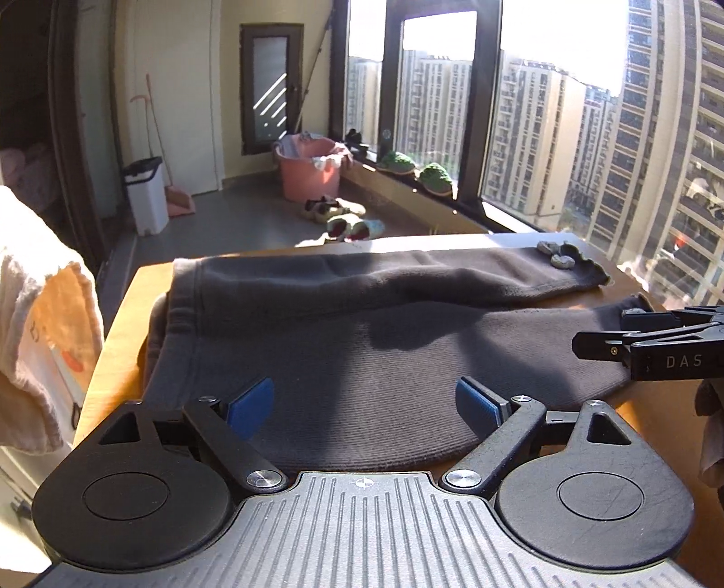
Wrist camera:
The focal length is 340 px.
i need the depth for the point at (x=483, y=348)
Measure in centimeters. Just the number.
20.4
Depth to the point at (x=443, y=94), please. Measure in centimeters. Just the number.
135.3
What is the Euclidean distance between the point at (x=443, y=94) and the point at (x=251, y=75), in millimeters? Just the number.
1422
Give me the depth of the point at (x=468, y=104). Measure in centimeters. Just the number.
117.2
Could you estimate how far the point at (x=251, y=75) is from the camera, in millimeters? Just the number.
1891
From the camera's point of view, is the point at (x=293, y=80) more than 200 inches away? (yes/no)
no
